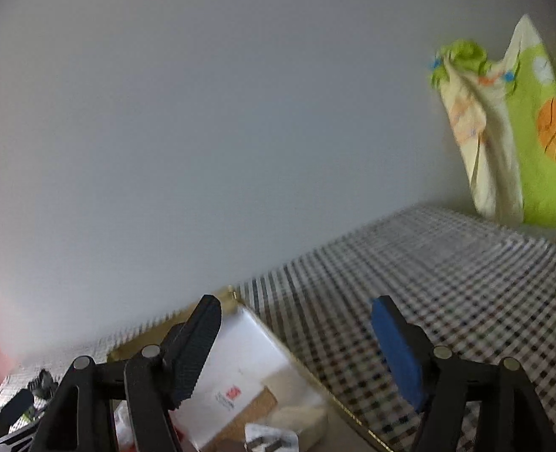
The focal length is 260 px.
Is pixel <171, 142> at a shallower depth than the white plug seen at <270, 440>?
no
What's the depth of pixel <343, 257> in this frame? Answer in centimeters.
roughly 39.2 cm
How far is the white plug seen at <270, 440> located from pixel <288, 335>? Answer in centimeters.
roughly 16.0 cm
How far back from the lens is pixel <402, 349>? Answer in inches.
roughly 2.8 in
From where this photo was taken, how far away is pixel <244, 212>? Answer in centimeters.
roughly 41.1 cm
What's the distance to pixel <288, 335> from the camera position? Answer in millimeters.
roughly 276 mm
